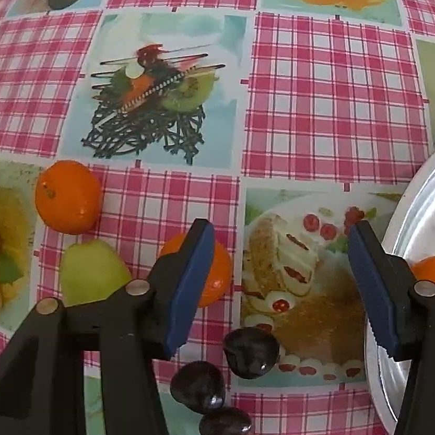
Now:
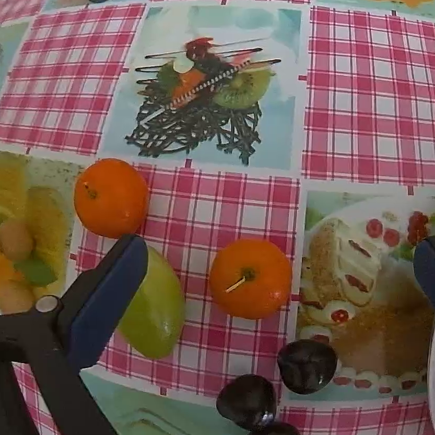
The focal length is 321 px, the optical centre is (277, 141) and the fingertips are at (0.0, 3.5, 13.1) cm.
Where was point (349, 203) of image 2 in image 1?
[287, 199]
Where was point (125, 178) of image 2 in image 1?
[80, 179]
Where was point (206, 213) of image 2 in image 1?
[154, 210]
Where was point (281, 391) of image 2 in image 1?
[230, 377]
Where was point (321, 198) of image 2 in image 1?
[260, 194]
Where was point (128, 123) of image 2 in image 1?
[84, 126]
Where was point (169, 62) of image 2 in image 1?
[122, 68]
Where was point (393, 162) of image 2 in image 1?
[330, 160]
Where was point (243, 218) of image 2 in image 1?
[188, 214]
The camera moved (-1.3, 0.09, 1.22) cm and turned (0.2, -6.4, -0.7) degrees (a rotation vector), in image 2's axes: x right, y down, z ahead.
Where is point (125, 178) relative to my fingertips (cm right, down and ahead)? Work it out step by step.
In image 1: (80, 179)
Lens distortion: too large to triangulate
Depth by eye ≈ 13.7 cm
Right of the camera ≈ -7.1 cm
Down from the camera ≈ 1.8 cm
From the fingertips = (right, down, depth) - fingertips = (-7.1, 1.8, 13.7) - (0.0, 3.5, 13.1) = (-7.1, -1.7, 0.6) cm
Is that point where the fingertips would close? no
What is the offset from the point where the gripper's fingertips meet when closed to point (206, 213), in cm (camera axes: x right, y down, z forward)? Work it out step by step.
In image 1: (154, 210)
Lens distortion: too large to triangulate
Depth by eye ≈ 15.8 cm
Right of the camera ≈ -3.6 cm
Down from the camera ≈ 3.7 cm
From the fingertips = (right, down, depth) - fingertips = (-3.6, 3.7, 15.8) - (0.0, 3.5, 13.1) = (-3.6, 0.2, 2.7) cm
Is that point where the fingertips would close? no
